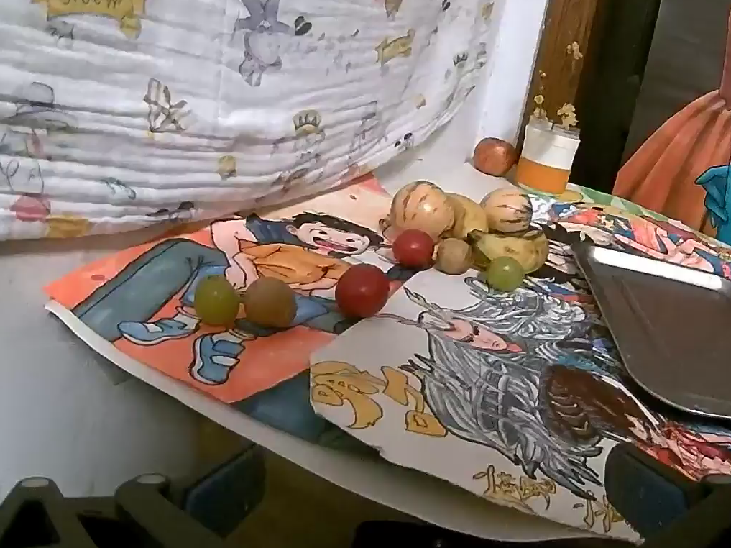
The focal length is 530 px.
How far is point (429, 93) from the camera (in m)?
0.559
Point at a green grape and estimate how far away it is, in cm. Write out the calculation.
Position in the image: (216, 300)
Edges: (212, 327), (221, 275)
Span in pixels = √((221 − 212)² + (327 − 275)²) = 53 px
Real span ≈ 2.7 cm
Depth = focal length × real span / span in pixels = 530 × 2.7 / 53 = 27.0 cm
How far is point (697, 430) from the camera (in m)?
0.267
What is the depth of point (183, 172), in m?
0.279
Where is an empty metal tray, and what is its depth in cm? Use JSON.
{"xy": [711, 345], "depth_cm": 38.1}
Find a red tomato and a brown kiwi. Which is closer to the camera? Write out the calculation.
Red tomato: pixel (362, 289), depth ≈ 29.0 cm
Brown kiwi: pixel (270, 302), depth ≈ 26.0 cm
Depths: 26.0 < 29.0
Answer: brown kiwi
